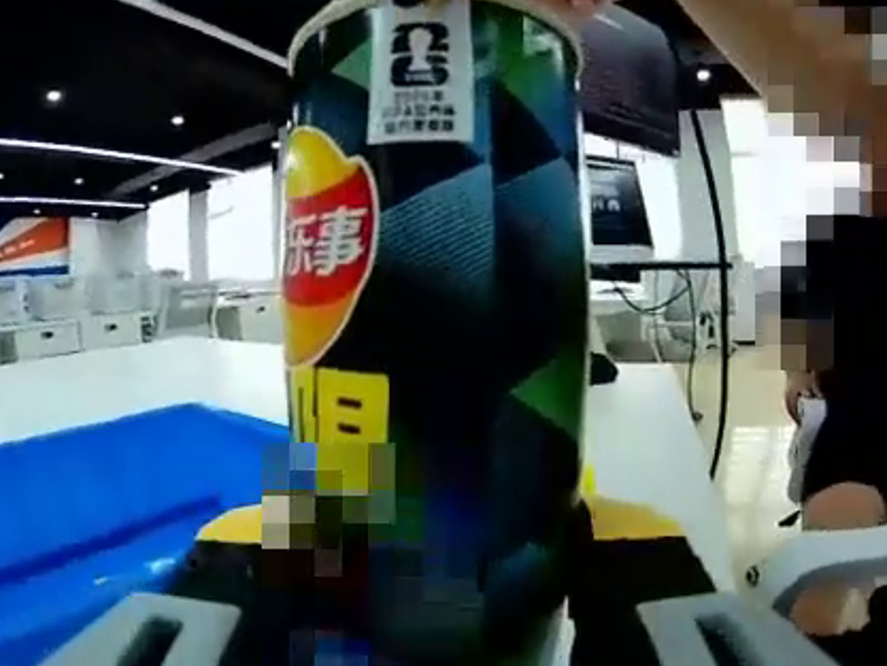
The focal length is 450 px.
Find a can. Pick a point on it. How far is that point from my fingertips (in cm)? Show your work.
Where the fingertips would meet: at (429, 462), depth ≈ 12.4 cm
Can: at (434, 264), depth ≈ 6.8 cm
Forward = object depth - fingertip depth = 6.8 - 12.4 = -5.6 cm
Right of the fingertips ≈ 0.2 cm
Down from the fingertips ≈ -5.4 cm
Straight-line distance = √(forward² + right² + down²) = √((-5.6)² + 0.2² + (-5.4)²) = 7.8 cm
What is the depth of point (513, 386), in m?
0.07
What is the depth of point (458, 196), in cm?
6.8
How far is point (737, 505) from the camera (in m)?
1.35
